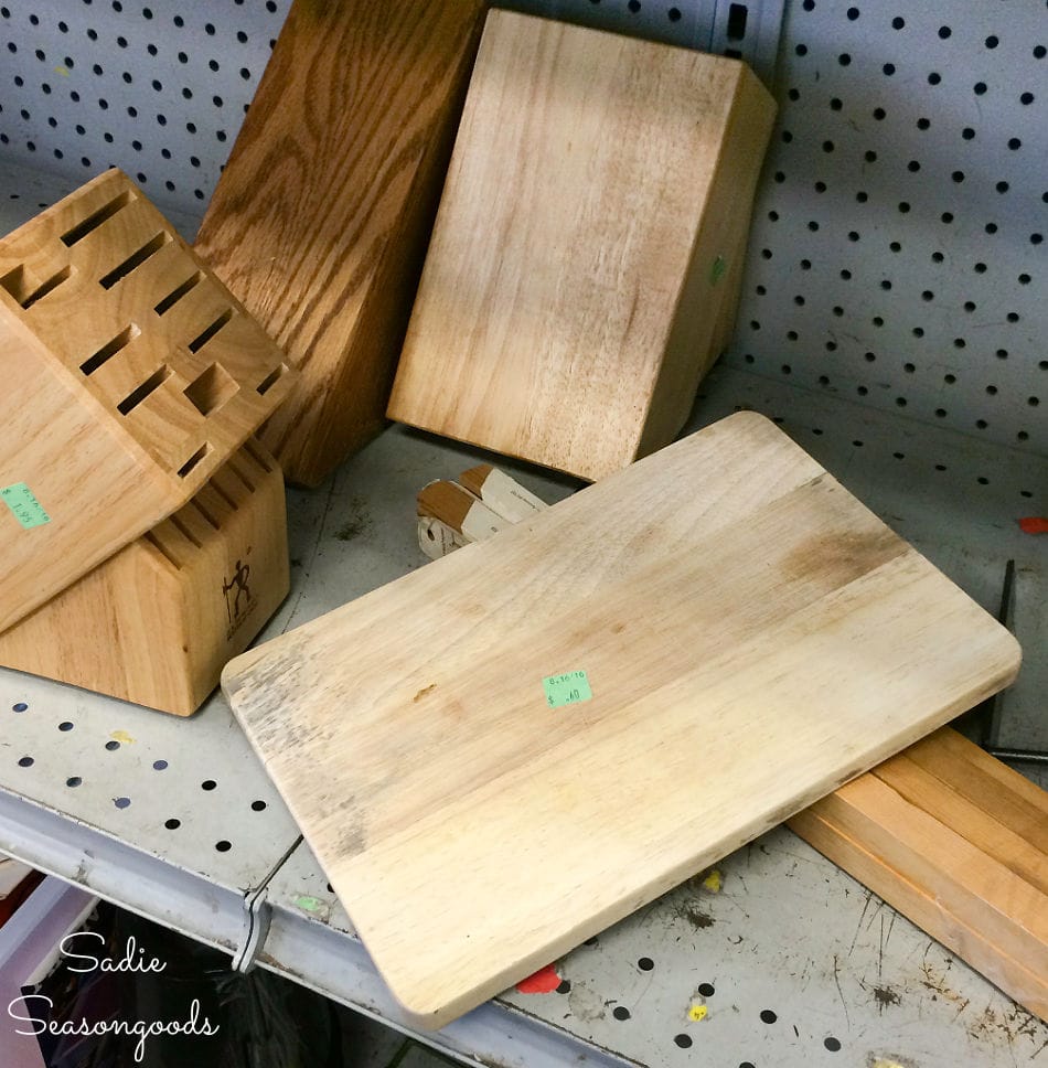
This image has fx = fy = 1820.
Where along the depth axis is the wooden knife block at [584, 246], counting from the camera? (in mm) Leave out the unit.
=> 950
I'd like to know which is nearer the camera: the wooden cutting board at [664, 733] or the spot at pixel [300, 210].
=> wooden cutting board at [664, 733]
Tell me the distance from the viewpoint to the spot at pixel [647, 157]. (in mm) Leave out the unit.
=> 933
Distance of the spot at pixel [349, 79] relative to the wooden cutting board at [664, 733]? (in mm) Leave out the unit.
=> 419
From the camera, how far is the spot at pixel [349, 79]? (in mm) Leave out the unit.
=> 994
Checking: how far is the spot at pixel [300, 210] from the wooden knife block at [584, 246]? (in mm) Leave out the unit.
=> 162
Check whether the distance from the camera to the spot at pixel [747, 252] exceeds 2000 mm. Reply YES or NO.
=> NO
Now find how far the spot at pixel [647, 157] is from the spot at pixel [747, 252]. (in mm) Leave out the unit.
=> 123
